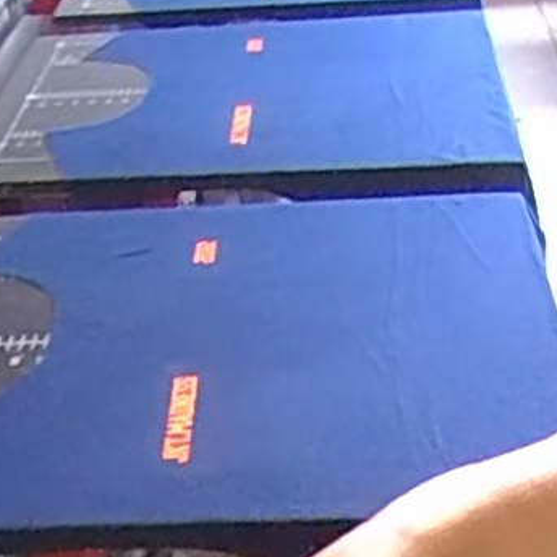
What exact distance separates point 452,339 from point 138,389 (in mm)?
252

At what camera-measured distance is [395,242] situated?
3.220ft

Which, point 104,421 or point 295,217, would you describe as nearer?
point 104,421

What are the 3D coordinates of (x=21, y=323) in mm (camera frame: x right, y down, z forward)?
(-219, 38, 913)

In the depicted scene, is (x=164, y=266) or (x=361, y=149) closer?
(x=164, y=266)

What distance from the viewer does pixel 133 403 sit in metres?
0.819

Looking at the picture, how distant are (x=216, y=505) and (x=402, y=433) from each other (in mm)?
148

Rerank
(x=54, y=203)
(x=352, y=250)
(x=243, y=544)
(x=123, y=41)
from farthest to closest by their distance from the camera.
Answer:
1. (x=123, y=41)
2. (x=54, y=203)
3. (x=352, y=250)
4. (x=243, y=544)

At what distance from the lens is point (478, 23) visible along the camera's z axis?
137.2 centimetres

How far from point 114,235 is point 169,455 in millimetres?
315

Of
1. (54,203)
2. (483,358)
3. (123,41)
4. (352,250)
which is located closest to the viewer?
(483,358)

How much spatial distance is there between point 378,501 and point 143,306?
299 mm

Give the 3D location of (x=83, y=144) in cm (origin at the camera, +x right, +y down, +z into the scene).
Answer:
(-22.1, -15.1, 120.3)

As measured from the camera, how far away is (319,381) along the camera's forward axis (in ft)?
2.735

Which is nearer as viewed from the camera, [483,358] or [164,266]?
[483,358]

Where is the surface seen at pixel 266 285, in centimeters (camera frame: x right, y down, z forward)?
(-1.1, 0.6, 94.4)

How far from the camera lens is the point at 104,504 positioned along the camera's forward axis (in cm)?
72.8

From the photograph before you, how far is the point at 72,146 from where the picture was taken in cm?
120.1

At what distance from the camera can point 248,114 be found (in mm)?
1218

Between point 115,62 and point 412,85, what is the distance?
41.1 cm

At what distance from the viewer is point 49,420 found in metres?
0.801

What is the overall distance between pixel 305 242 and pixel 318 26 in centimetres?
51.1

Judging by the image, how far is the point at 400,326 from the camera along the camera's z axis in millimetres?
876
